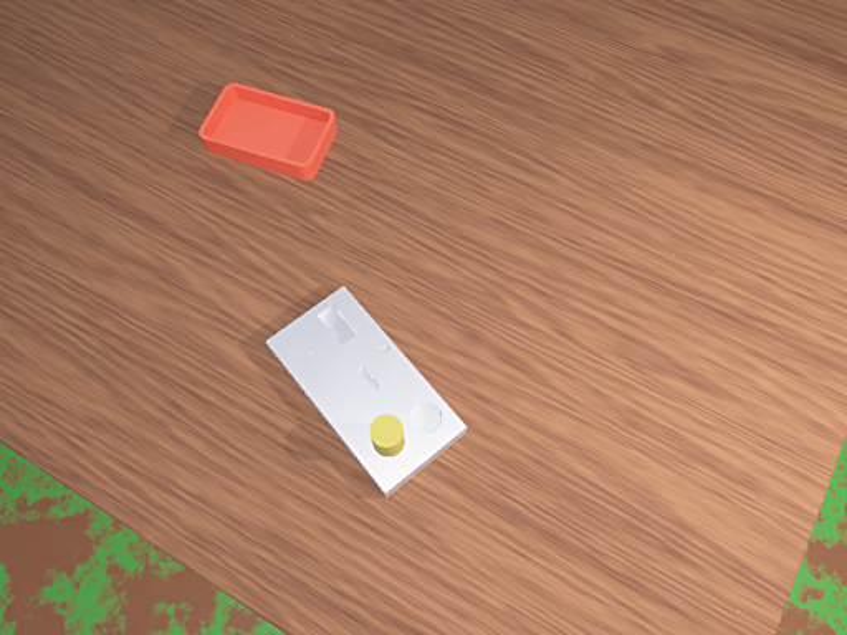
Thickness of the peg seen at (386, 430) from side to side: 30mm
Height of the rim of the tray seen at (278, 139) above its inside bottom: 20mm
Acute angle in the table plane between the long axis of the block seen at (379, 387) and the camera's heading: 37°
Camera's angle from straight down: 25°
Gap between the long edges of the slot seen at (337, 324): 20mm
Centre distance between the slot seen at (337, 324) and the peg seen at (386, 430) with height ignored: 130mm
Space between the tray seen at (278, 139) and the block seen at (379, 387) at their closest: 151mm
